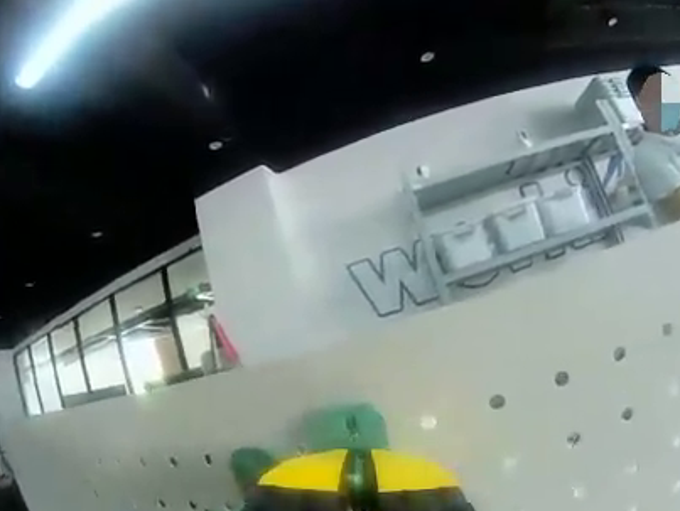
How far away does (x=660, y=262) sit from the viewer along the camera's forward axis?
0.10 metres

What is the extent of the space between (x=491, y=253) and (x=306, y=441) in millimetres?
1967

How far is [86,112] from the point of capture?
171.0 cm

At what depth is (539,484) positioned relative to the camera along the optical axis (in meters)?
0.10

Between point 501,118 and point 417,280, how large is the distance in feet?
4.89

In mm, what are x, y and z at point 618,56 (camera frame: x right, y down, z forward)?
(2444, -1869, 2091)

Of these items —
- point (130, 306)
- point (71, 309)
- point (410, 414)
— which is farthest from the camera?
point (71, 309)

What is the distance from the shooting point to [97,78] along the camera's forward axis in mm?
1535

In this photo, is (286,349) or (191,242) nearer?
(286,349)

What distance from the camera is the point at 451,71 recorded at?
232.2 cm

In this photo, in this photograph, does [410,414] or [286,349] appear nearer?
[410,414]

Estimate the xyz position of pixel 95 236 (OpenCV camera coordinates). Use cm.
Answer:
(-242.3, -23.0, 293.8)

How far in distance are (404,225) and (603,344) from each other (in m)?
2.58

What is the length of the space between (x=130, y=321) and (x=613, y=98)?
17.660ft

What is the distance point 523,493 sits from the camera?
0.325ft

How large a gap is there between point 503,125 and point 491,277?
1.24 m

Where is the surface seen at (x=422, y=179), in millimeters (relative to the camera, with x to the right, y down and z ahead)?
(485, -454, 2049)

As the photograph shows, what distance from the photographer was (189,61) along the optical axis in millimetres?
1748

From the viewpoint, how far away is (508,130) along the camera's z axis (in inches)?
98.22

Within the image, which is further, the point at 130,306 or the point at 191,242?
the point at 130,306

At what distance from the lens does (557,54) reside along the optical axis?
2167mm

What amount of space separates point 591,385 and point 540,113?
304.5 centimetres

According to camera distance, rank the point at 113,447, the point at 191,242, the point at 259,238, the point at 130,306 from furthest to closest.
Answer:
the point at 130,306
the point at 191,242
the point at 259,238
the point at 113,447
